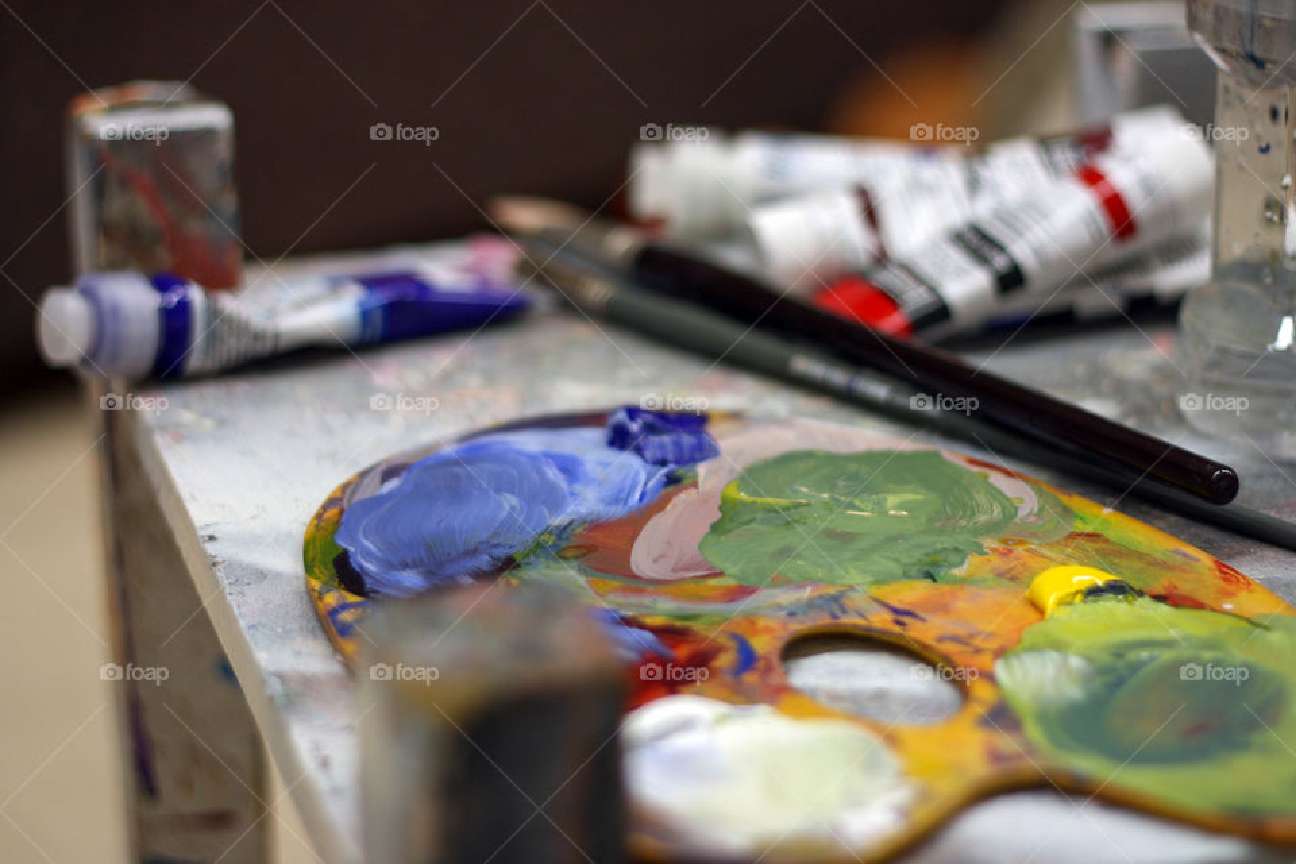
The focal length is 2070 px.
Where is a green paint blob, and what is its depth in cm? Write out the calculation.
Pixel: (852, 517)
Endpoints: (706, 533), (1014, 506)
Span in the image = sqrt((1014 - 706)^2 + (533 - 506)^2) = 309 px
True span: about 5.8 cm
Depth = focal length * true span / span in the image = 2070 * 5.8 / 309 = 38.9 cm
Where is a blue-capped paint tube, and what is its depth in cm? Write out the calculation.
Pixel: (253, 317)
Endpoints: (38, 330), (524, 297)
Span in the image = sqrt((524 - 38)^2 + (330 - 297)^2) = 487 px
True span: about 11.2 cm
Depth = focal length * true span / span in the image = 2070 * 11.2 / 487 = 47.6 cm
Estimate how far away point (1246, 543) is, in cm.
38.7
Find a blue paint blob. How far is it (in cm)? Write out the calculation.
Pixel: (502, 501)
Endpoints: (346, 550), (708, 436)
Span in the image = sqrt((708 - 346)^2 + (550 - 436)^2) = 380 px
True span: about 7.1 cm
Depth = focal length * true span / span in the image = 2070 * 7.1 / 380 = 38.7 cm
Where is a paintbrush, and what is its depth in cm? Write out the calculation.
Pixel: (874, 348)
Endpoints: (496, 203), (1235, 494)
Span in the image = sqrt((1235 - 496)^2 + (494 - 203)^2) = 794 px
True span: about 17.2 cm
Depth = focal length * true span / span in the image = 2070 * 17.2 / 794 = 44.8 cm
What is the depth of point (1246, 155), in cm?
43.1
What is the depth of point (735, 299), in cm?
48.5
